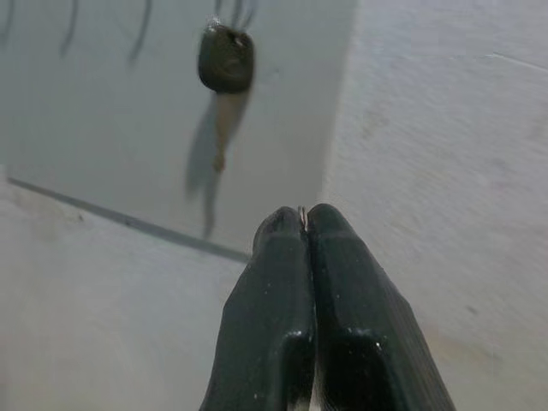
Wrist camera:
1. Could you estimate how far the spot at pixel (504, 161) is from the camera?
0.165 meters.
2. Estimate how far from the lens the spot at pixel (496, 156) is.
Around 0.166 meters.
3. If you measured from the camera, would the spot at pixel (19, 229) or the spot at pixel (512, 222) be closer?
The spot at pixel (512, 222) is nearer the lens.
